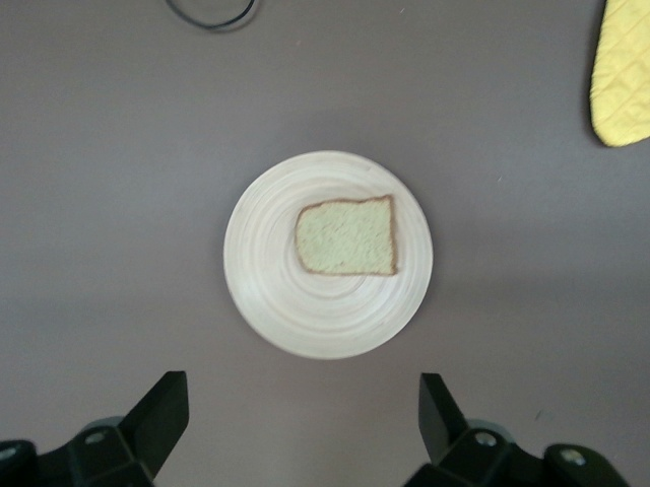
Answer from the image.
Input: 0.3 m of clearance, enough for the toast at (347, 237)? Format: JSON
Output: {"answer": true}
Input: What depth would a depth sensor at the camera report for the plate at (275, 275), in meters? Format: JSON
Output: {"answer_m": 0.599}
